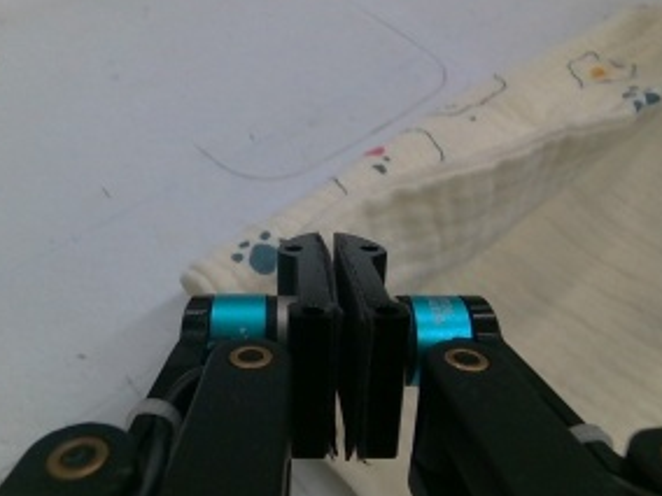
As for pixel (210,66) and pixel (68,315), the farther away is pixel (210,66).
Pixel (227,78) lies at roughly 236 millimetres from the camera.
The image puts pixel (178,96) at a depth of 222 millimetres.
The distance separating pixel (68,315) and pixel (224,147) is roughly 93 millimetres.
